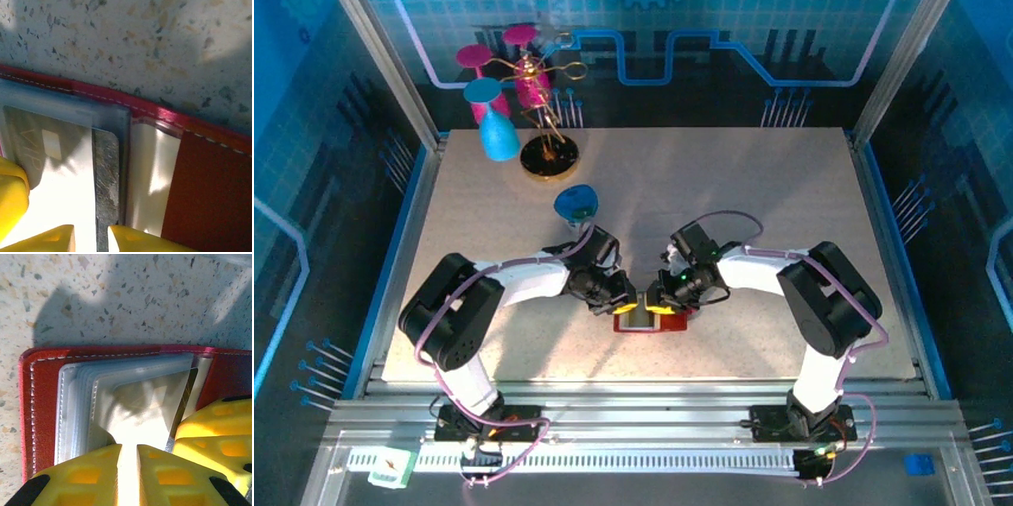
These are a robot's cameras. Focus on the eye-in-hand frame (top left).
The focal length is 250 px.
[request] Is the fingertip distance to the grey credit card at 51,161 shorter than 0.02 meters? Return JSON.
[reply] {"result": false}
